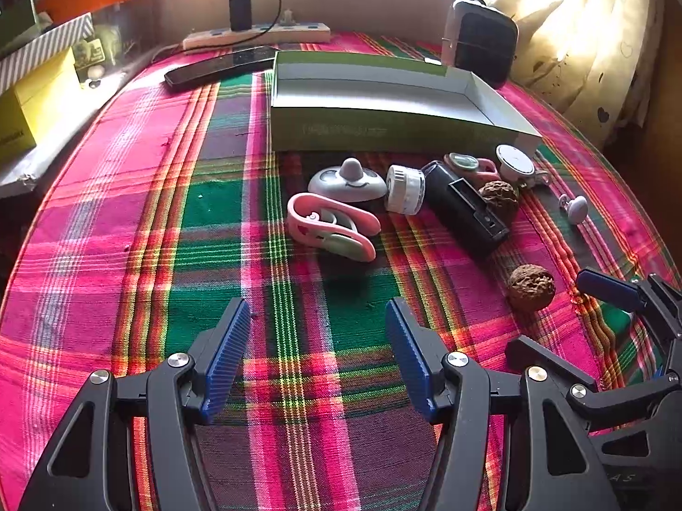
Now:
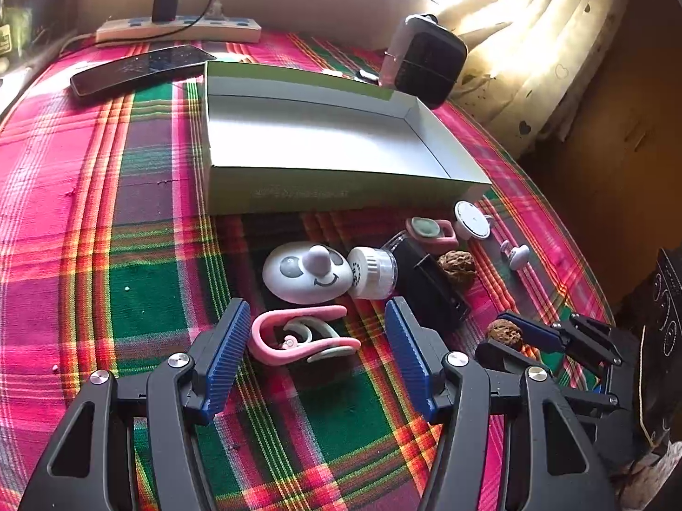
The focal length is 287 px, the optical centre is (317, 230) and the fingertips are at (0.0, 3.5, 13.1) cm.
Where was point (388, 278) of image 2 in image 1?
[416, 188]
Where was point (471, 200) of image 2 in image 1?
[517, 147]
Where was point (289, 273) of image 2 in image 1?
[327, 179]
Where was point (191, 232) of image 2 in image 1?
[258, 162]
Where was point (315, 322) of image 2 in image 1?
[341, 214]
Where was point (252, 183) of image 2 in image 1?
[305, 121]
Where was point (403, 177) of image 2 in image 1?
[441, 119]
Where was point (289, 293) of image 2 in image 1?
[325, 192]
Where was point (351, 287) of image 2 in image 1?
[384, 197]
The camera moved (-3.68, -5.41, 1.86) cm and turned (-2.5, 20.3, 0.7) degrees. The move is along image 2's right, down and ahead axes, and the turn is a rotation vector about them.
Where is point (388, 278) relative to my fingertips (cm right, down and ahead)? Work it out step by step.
Same point in image 1: (416, 188)
Lens distortion: small
Without the rotation = (416, 188) rotated by (2.5, -20.3, -0.7) degrees = (310, 177)
Parallax in y = 177 - 278 = -101 px
Pixels from centre = 177 - 230 = -53 px
Depth = (focal length · move down - pixels from centre · move ahead) / parallax = (287 · (-5.41) - (-53) · 1.86) / (-101) = (-1552.67 - (-98.58)) / (-101) = -1454.09 / (-101) = 14.4 cm
Right of the camera ≈ 3.7 cm
Down from the camera ≈ 2.5 cm
Offset = (right, down, depth) - fingertips = (3.7, 2.5, 14.4) - (0.0, 3.5, 13.1) = (3.7, -1.0, 1.3) cm
Between the fingers? no
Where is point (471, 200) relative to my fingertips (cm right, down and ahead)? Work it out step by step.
Same point in image 1: (517, 147)
Lens distortion: too large to triangulate
Depth by eye ≈ 23.9 cm
Right of the camera ≈ 14.3 cm
Down from the camera ≈ -2.8 cm
Offset = (right, down, depth) - fingertips = (14.3, -2.8, 23.9) - (0.0, 3.5, 13.1) = (14.3, -6.3, 10.8) cm
Between the fingers? no
